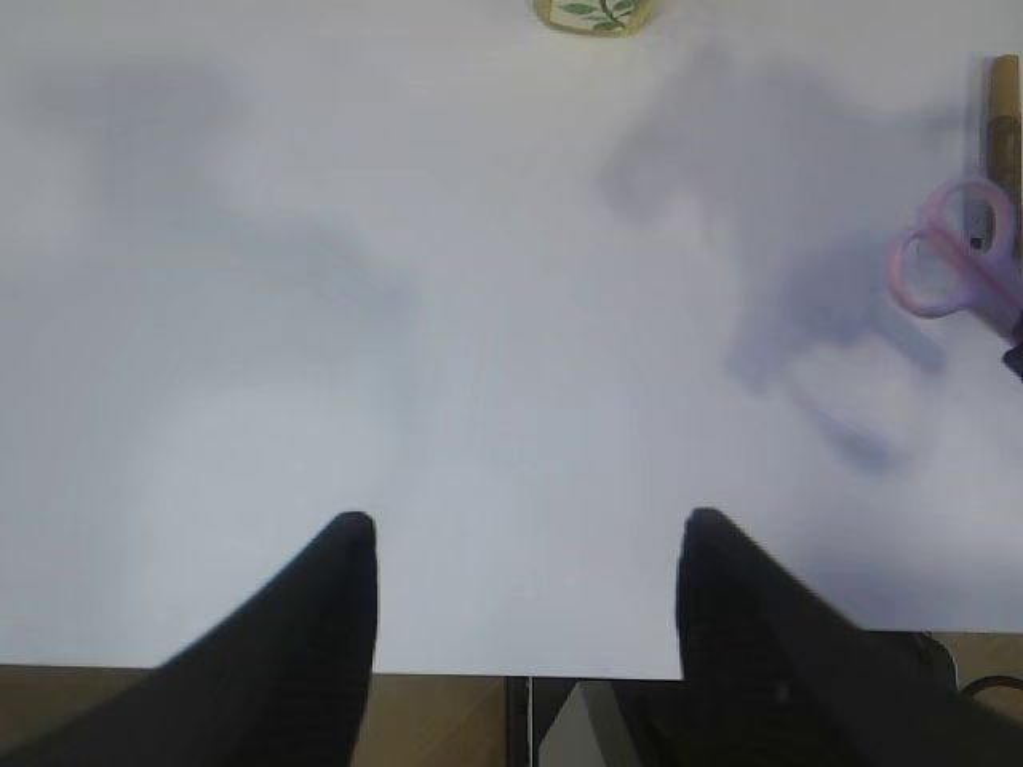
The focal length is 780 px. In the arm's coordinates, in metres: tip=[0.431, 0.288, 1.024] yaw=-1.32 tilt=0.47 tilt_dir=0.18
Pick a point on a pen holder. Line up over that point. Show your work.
Pen holder: pixel (592, 23)
Spot straight below the gripper: (499, 477)
Offset right in the image ≈ 0.042 m
Offset up in the image ≈ 0.219 m
Image right, in the arm's axes = (cos(yaw), sin(yaw)) = (cos(-1.32), sin(-1.32)) = (0.248, -0.969)
Image up, in the arm's axes = (-sin(yaw), cos(yaw)) = (0.969, 0.248)
Move = offset right × image right + offset up × image up = 0.042 × (0.248, -0.969) + 0.219 × (0.969, 0.248) = (0.223, 0.014) m
Target = tip + move = (0.431, 0.288) + (0.223, 0.014) = (0.654, 0.302) m
Length of the move = √(0.223² + 0.014²) = 0.223 m
Lined up to begin with (within 0.02 m)? 0.223 ≥ 0.02, so no
